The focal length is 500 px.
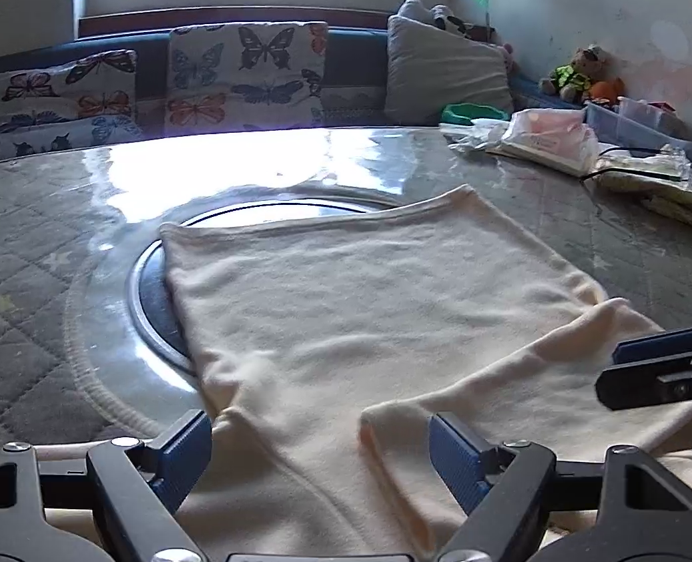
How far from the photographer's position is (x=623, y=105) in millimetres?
1520

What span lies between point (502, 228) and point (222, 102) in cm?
154.4

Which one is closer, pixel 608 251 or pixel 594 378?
pixel 594 378

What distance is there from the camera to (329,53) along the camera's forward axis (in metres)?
1.883

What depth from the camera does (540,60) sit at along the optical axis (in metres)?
2.166

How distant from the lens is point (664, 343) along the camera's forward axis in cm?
18.5

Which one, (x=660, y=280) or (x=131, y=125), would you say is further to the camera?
(x=131, y=125)

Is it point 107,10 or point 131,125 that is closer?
point 131,125

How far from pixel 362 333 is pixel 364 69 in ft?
6.319

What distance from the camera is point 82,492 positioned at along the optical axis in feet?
0.251

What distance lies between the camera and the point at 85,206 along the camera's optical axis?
0.407m

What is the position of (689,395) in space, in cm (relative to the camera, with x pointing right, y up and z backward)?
(12.5, -4.0, -14.4)

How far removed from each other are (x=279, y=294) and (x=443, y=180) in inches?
11.09

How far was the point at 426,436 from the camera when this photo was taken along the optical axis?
0.201 m

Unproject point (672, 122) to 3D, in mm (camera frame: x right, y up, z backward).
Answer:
(1179, 577, -1435)

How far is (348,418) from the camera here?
22.7 centimetres

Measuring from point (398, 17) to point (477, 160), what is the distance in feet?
5.524

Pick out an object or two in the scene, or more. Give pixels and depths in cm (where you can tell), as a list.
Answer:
- round glass-covered inset (159,285)
- cream long-sleeved garment (359,298): 31.6 cm
